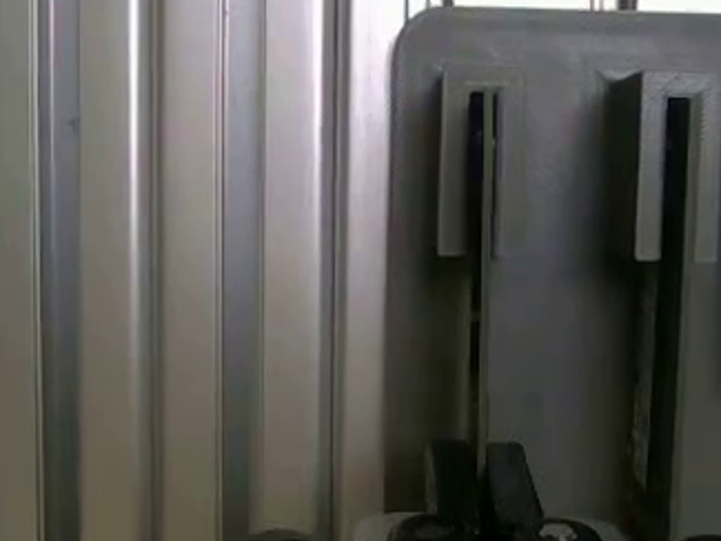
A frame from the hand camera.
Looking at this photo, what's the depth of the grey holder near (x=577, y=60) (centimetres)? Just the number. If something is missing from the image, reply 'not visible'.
17.9
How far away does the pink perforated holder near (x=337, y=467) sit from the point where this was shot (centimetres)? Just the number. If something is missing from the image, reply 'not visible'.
not visible
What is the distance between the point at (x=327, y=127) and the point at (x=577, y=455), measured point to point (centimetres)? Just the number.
8.9
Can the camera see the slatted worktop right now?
yep
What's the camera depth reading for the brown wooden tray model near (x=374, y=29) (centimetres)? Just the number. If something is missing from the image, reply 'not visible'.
not visible
